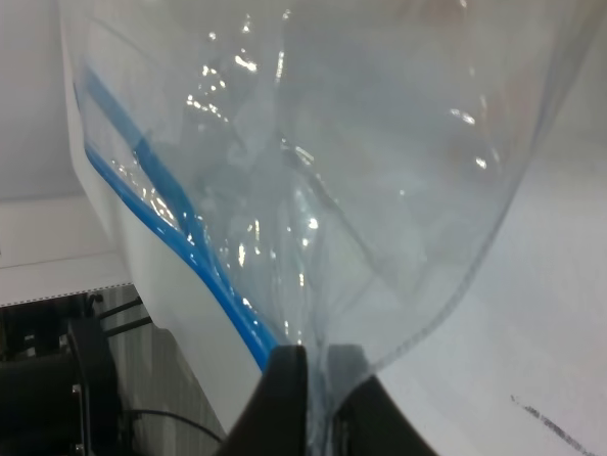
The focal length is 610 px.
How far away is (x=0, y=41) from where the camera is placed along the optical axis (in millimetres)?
801

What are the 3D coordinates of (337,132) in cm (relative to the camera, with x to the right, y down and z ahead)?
(1.3, -3.7, 23.8)

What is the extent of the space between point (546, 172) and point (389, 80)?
0.067 meters

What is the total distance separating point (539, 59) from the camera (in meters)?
0.157

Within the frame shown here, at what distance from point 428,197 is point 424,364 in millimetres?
59

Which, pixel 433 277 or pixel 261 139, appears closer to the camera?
pixel 433 277

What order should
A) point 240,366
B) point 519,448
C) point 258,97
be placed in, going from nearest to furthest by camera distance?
1. point 519,448
2. point 258,97
3. point 240,366

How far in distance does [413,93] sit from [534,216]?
0.189ft

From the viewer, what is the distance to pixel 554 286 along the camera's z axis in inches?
6.37

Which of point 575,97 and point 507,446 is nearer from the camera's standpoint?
point 575,97

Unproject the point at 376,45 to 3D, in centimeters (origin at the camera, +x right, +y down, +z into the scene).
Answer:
(2.5, -6.2, 21.1)

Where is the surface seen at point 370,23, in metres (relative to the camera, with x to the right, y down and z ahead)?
(0.023, -0.070, 0.212)

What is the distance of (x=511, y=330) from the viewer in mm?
177

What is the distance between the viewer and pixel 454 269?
0.193m

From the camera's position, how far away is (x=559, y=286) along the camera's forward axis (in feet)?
0.527

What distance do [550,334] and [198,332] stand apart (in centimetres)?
31.1

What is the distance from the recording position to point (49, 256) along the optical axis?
49.83 inches

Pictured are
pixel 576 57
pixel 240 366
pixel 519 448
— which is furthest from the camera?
pixel 240 366

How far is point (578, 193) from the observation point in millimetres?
152

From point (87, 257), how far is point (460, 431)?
3.960 feet

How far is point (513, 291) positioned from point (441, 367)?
0.146 ft

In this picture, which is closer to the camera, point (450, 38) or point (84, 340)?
point (450, 38)

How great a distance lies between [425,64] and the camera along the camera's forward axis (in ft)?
0.626
